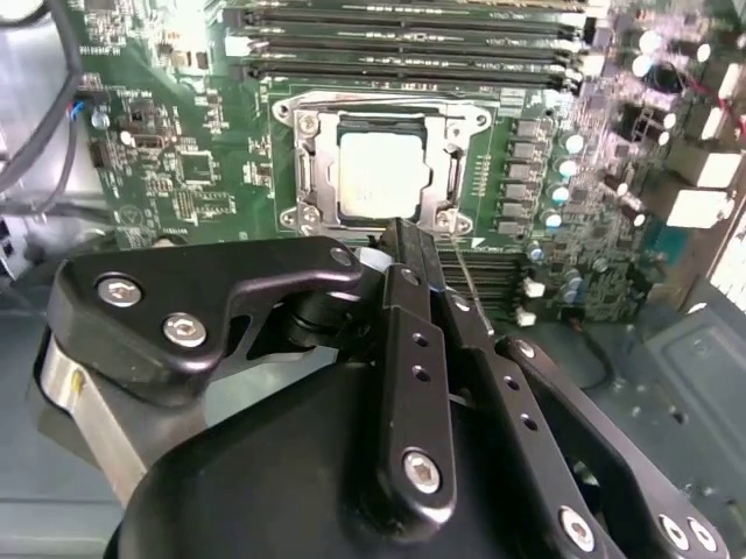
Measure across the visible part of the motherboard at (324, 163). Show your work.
Physical size ≈ 30.0 cm
Endpoints: (93, 163), (738, 163)
Size in the image = 738 - 93 = 645 px
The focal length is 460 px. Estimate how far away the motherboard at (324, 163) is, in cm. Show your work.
Distance = focal length · physical size / size in the image = 460 · 30.0 / 645 = 21.4 cm
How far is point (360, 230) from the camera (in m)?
0.245
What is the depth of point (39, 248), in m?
0.275
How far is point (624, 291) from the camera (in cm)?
27.3
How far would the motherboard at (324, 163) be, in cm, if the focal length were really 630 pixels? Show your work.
Distance = focal length · physical size / size in the image = 630 · 30.0 / 645 = 29.3 cm
